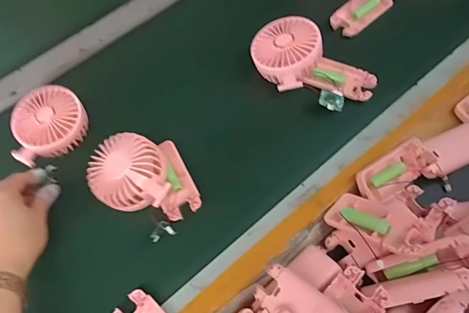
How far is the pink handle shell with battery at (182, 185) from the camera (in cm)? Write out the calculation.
Endpoints: (159, 143), (195, 211)
True span: about 9.3 cm
Apparent span = sqrt((195 - 159)^2 + (211 - 143)^2) = 77 px
Focal length: about 360 px
Distance from the camera = focal length * true span / apparent span = 360 * 9.3 / 77 = 43.5 cm
